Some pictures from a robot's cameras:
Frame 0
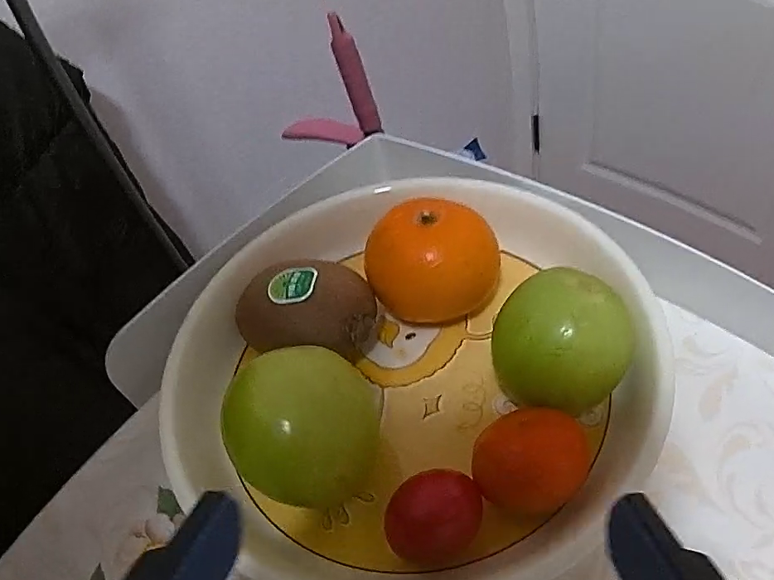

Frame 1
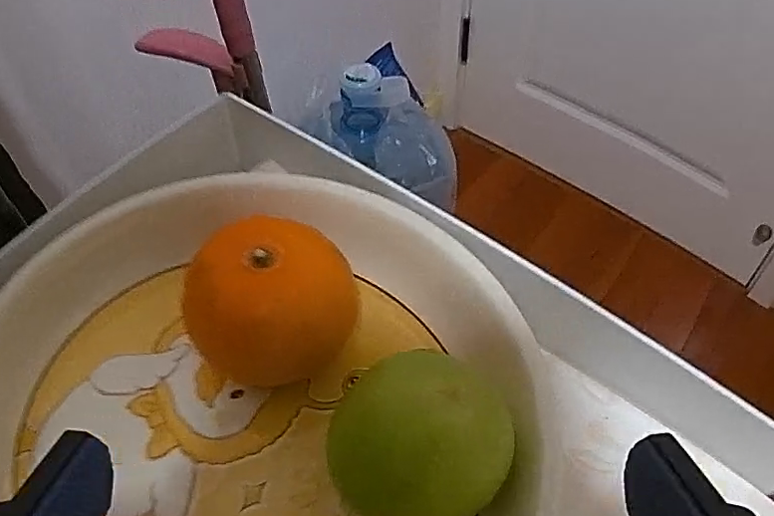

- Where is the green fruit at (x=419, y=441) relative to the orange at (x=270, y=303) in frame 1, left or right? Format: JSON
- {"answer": "right"}
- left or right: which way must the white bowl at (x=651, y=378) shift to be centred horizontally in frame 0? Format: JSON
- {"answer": "left"}
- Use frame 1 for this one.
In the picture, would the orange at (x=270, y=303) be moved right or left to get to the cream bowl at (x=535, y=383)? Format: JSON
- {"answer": "right"}
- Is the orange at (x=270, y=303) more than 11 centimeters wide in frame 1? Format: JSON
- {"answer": false}
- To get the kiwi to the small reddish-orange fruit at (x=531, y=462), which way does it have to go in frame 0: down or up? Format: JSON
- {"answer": "down"}
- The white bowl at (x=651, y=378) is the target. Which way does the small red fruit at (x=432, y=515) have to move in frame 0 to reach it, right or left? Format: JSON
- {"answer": "right"}
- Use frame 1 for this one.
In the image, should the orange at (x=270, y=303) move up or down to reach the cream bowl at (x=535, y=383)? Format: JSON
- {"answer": "down"}
